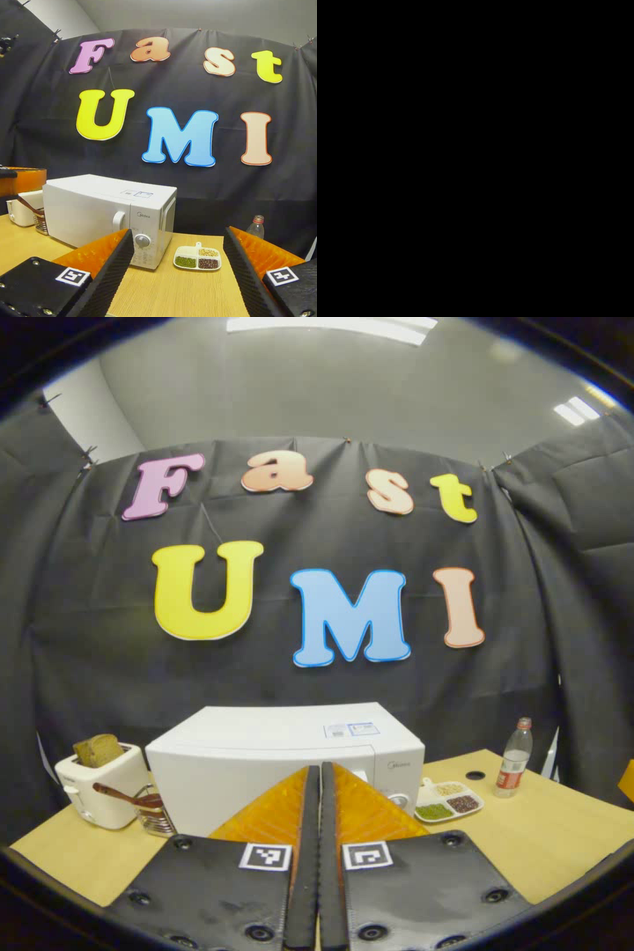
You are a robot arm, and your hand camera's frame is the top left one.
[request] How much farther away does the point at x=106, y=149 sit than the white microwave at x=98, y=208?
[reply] approximately 45.2 cm
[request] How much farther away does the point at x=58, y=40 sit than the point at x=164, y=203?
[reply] approximately 58.1 cm
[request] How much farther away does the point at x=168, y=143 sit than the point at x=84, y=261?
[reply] approximately 75.6 cm
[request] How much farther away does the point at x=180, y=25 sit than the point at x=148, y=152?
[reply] approximately 90.4 cm
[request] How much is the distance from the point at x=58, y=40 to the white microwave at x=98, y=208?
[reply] approximately 153.6 cm
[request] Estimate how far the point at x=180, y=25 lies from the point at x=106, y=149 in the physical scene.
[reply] approximately 215.6 cm
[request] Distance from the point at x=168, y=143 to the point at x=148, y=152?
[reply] approximately 10.5 cm
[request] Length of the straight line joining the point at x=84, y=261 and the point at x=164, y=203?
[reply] approximately 37.2 cm
